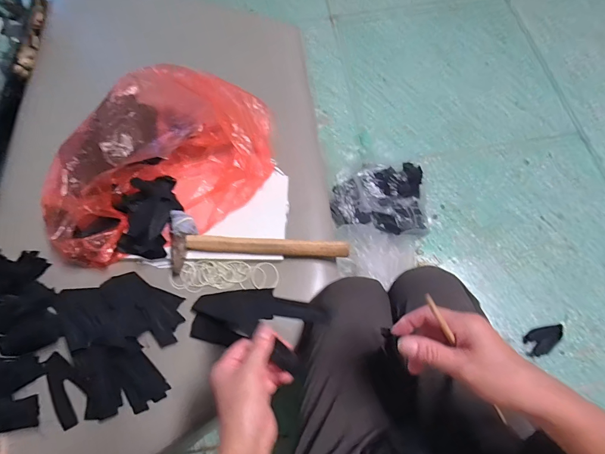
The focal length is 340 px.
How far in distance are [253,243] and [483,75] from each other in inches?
47.50

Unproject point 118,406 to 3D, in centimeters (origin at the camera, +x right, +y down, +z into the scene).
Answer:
(-27.1, 26.4, 50.6)

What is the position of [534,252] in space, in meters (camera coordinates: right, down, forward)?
(0.667, 0.073, 0.983)

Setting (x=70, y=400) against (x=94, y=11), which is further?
(x=94, y=11)

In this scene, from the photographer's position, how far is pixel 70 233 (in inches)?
21.85

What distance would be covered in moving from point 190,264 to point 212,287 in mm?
57

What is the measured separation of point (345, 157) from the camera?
105.0 centimetres

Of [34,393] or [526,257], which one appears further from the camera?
[526,257]

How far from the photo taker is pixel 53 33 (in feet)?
3.106

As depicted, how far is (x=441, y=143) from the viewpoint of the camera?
1.141 metres

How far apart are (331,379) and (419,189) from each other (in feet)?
2.236

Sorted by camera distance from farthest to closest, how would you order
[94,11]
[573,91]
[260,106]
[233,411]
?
1. [573,91]
2. [94,11]
3. [260,106]
4. [233,411]

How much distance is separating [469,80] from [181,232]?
1.215 metres

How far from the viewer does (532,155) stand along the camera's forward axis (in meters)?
1.126

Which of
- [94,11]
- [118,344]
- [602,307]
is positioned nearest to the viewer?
[118,344]

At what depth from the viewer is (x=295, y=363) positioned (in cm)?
38.7

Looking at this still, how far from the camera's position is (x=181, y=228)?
1.897 feet

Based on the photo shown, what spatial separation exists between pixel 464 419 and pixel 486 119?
1.082 meters

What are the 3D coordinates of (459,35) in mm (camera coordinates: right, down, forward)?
(628, -766, 1369)

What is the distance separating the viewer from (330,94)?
124.0cm

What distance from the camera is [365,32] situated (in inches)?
54.06

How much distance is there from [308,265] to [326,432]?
25.4 centimetres

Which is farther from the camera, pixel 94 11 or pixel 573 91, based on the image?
pixel 573 91
